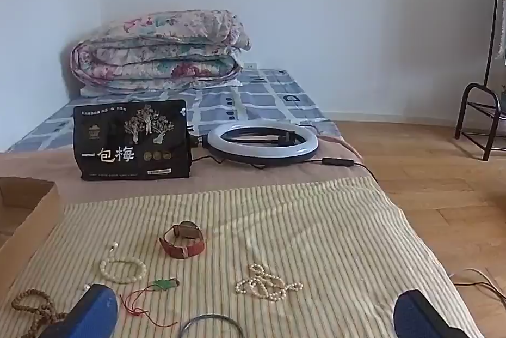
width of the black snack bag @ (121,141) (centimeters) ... 14.7
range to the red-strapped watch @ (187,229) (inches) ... 18.5
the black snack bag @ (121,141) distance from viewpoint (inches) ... 23.8
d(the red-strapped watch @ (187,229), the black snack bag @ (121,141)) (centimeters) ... 25.8
